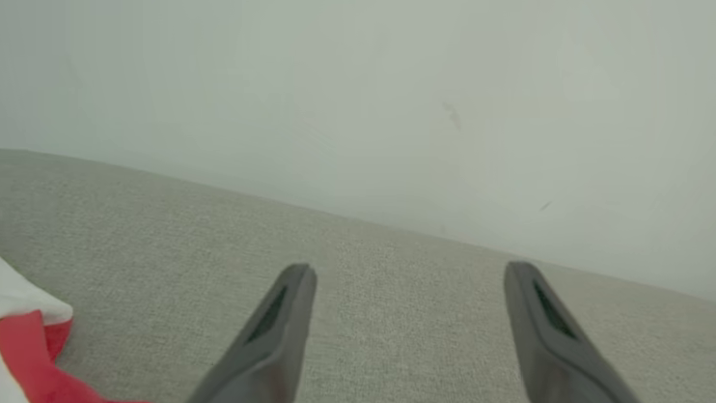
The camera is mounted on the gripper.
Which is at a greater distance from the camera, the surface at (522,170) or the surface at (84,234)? The surface at (522,170).
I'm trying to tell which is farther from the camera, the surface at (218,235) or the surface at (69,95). The surface at (69,95).
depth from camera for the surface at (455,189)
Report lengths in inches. 23.7 inches.
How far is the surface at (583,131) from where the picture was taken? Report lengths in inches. 22.4 inches.
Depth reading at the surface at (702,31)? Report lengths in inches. 20.3 inches.
